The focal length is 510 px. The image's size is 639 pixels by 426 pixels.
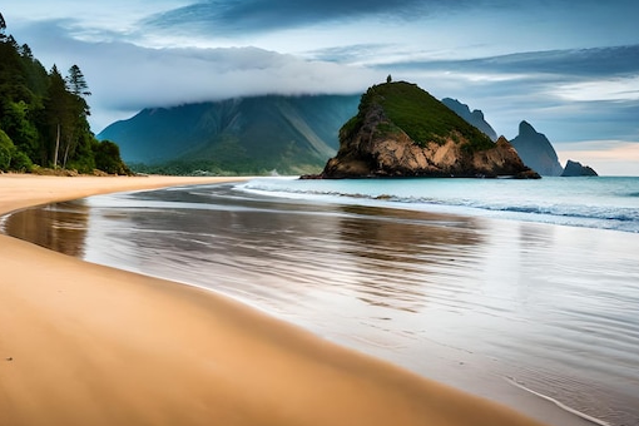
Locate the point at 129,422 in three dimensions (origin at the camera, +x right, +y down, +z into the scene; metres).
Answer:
(-1.13, 1.25, 3.08)

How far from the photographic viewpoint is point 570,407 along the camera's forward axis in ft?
11.9

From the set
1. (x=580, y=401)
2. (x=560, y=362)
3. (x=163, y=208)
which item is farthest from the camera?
(x=163, y=208)

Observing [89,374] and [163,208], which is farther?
[163,208]

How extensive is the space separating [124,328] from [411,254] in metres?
7.40

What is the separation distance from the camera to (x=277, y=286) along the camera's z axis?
770cm

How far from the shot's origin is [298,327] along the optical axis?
5.50 metres

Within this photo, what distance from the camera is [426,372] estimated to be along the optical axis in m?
4.27

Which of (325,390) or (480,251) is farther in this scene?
(480,251)

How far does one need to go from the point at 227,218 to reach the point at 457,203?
65.2ft

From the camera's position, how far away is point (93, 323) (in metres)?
5.10

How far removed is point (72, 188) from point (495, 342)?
42.7 m

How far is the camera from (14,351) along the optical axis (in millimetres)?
4069

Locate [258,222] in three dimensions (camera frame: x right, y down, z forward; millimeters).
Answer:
(-2204, 338, 18616)

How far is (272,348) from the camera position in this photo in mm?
4727

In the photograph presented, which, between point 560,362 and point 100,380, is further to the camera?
point 560,362

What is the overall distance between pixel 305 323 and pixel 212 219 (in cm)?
1401

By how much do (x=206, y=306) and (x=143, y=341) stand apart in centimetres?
152

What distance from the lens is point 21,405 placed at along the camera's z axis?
313cm

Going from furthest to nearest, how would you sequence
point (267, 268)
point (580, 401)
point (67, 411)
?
point (267, 268)
point (580, 401)
point (67, 411)

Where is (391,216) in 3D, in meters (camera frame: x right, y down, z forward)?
(3.26, 0.14, 23.44)

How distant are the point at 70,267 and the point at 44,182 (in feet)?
151

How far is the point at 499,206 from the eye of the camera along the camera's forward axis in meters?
30.3
